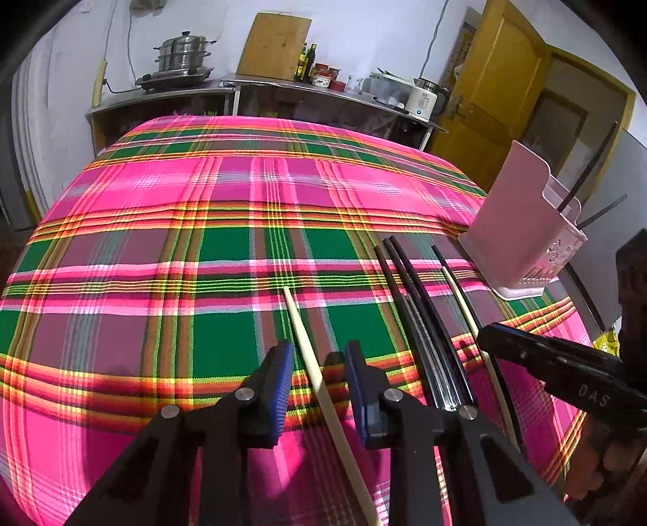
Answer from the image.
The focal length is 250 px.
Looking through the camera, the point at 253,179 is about 230 mm away.
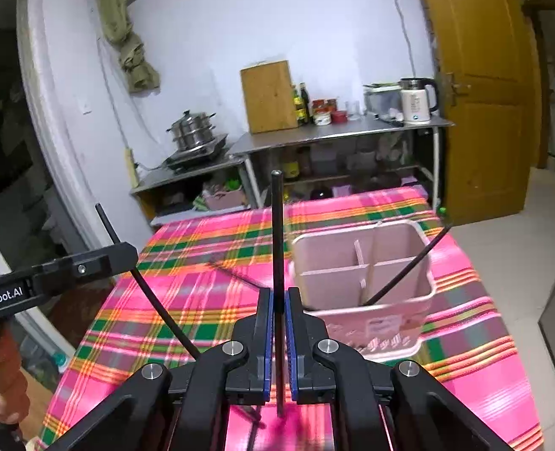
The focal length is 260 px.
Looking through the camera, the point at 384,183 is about 1367 mm away.
